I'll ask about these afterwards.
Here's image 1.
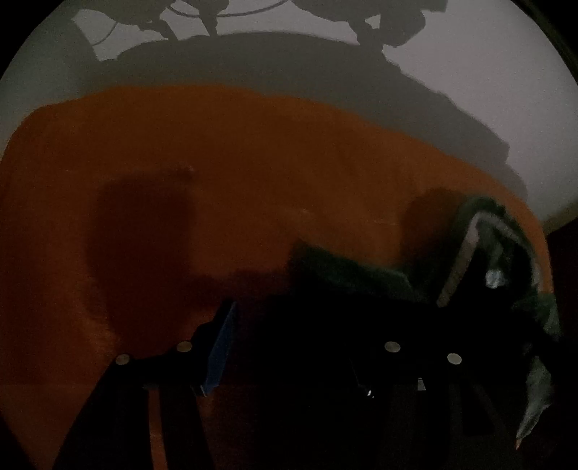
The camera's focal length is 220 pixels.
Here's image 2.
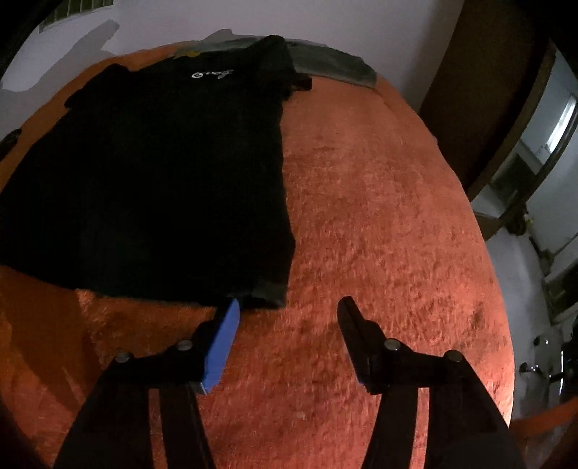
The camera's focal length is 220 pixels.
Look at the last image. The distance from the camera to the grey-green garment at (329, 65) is 433 mm.
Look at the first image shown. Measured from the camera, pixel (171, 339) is 152 mm away.
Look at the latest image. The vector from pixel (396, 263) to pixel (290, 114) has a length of 251 mm.
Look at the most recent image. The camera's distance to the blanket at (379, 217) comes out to 200 mm.
